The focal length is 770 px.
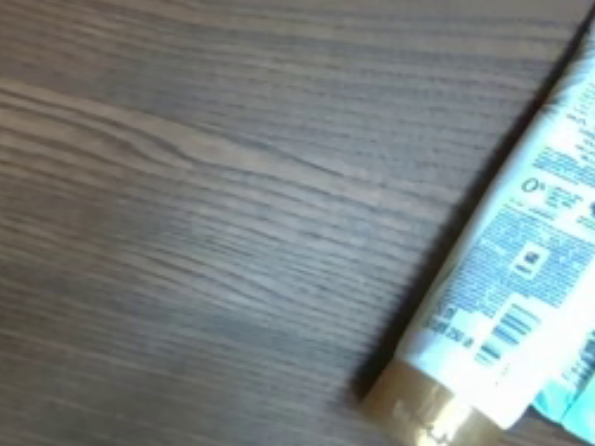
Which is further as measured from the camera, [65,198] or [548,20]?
[548,20]

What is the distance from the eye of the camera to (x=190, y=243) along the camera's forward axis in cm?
30.9

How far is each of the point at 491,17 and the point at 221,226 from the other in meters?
0.142

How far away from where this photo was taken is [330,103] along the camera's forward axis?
323 mm

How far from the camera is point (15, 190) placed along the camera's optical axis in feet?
0.979

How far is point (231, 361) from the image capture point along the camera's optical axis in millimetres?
309

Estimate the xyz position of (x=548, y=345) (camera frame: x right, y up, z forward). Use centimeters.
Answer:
(8.8, -4.4, 28.4)

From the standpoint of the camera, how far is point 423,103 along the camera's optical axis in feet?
1.080

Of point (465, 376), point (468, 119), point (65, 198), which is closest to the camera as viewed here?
point (465, 376)

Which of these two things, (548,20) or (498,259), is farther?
(548,20)

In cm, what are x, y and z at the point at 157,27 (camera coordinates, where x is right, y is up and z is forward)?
(-5.7, 7.9, 31.3)

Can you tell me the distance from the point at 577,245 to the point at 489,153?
0.188 ft

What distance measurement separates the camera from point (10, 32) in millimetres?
302

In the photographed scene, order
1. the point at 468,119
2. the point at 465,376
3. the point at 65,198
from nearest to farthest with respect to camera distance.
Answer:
the point at 465,376, the point at 65,198, the point at 468,119

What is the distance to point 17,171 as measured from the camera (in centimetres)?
29.9

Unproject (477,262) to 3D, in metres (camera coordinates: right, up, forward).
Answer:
(0.067, -0.015, 0.301)

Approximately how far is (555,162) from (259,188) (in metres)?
0.114

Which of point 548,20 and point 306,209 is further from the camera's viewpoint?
point 548,20

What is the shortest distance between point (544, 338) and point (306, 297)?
0.090 meters

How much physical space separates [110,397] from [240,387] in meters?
0.053

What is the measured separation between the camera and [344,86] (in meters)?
0.324

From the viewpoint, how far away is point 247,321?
311 millimetres

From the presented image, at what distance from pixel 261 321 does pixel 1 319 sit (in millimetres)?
105
